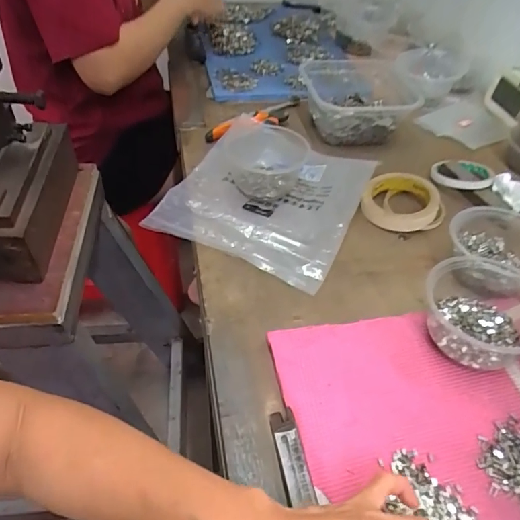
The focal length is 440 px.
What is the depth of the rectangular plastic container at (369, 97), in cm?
75.4
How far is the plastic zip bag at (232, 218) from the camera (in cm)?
58.9
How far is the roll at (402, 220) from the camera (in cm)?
59.1
